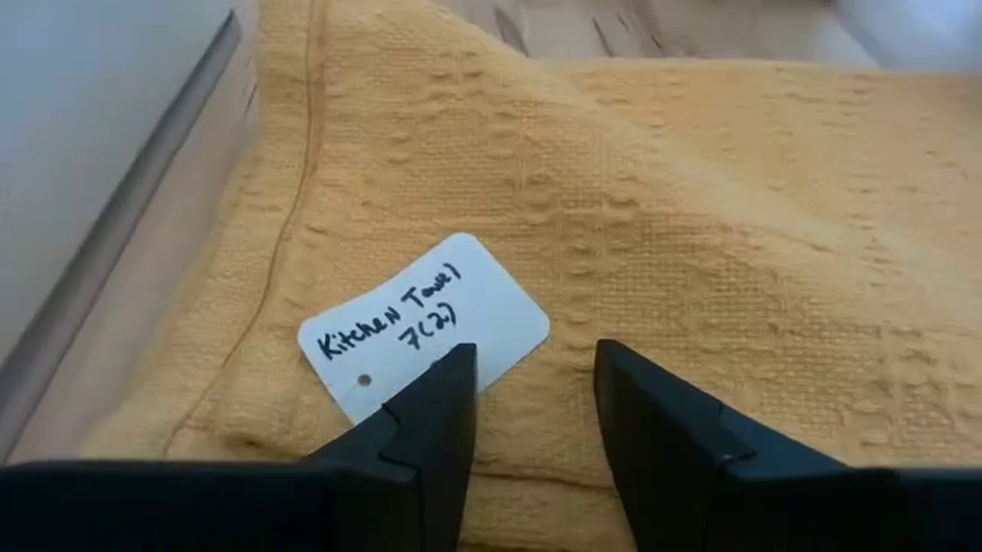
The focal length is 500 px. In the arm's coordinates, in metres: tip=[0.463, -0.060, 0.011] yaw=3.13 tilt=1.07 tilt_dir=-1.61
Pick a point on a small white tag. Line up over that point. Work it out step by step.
Small white tag: pixel (425, 325)
Spot straight below the gripper: (540, 368)
Offset right in the picture ≈ -0.026 m
Offset up in the picture ≈ 0.011 m
Picture right, in the arm's axes = (cos(yaw), sin(yaw)) = (cos(3.13), sin(3.13)) = (-1.000, 0.012)
Picture up, in the arm's axes = (-sin(yaw), cos(yaw)) = (-0.012, -1.000)
Move = offset right * picture right + offset up * picture up = -0.026 * (-1.000, 0.012) + 0.011 * (-0.012, -1.000) = (0.026, -0.011) m
New position = tip + move = (0.463, -0.060) + (0.026, -0.011) = (0.489, -0.071) m
Distance to move = sqrt(0.026^2 + (-0.011)^2) = 0.028 m
Lined up before the move (within 0.02 m)? 0.028 >= 0.02, so no
